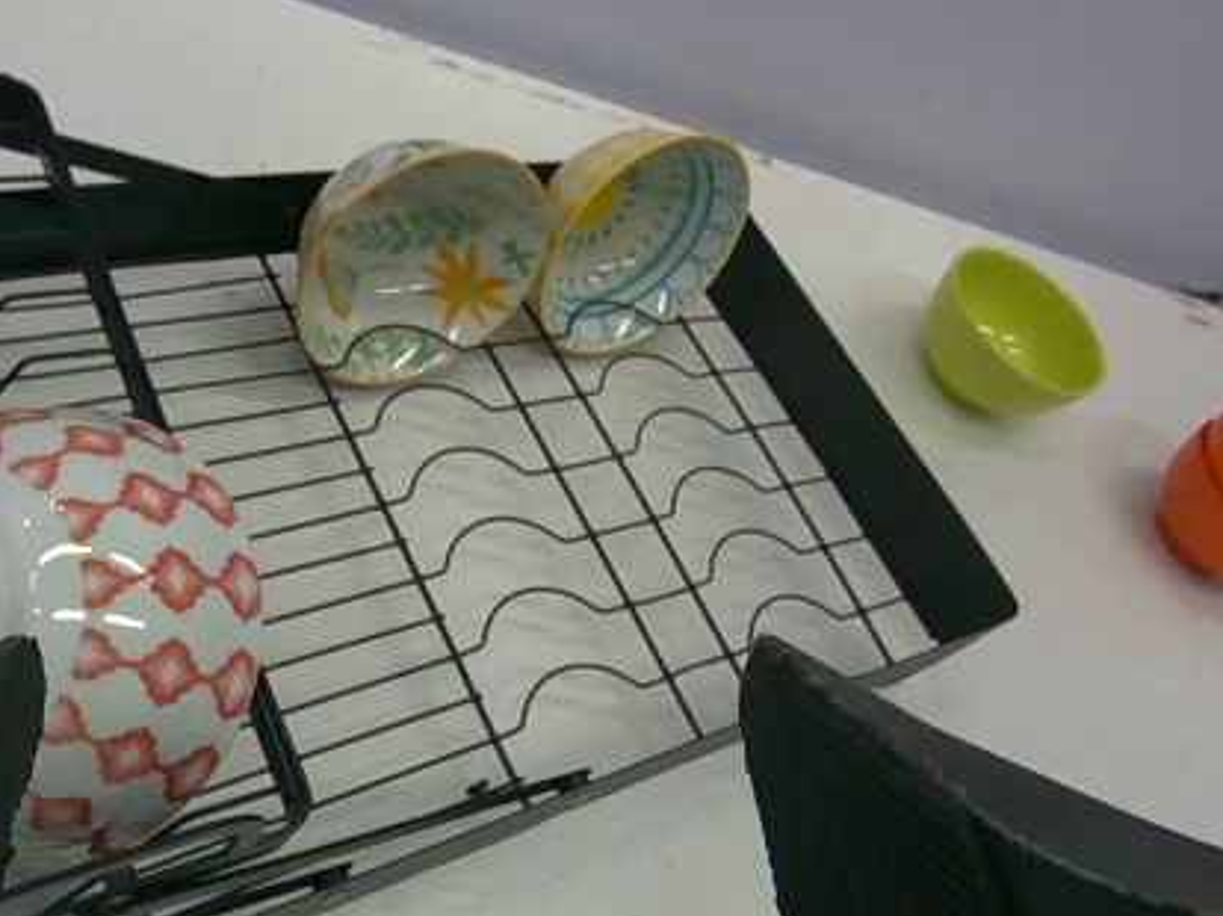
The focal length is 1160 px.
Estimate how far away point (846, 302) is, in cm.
71.3
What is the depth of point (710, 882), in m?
0.47
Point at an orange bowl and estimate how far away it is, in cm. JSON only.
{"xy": [1212, 542], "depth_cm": 66.9}
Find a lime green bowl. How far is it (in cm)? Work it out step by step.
Location: (985, 350)
Endpoints: (933, 292), (1086, 394)
Apparent size = sqrt((1086 - 933)**2 + (394 - 292)**2) = 184 px
Actual size ~ 11.0 cm
Depth = focal length * actual size / apparent size = 1160 * 11.0 / 184 = 69.3 cm
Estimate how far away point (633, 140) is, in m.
0.52
